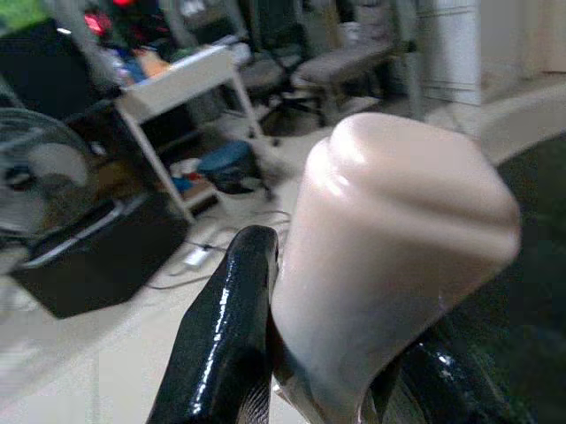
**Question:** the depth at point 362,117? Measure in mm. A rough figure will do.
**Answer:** 69 mm

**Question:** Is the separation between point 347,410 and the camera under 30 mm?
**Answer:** no

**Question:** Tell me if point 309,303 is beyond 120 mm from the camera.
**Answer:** no

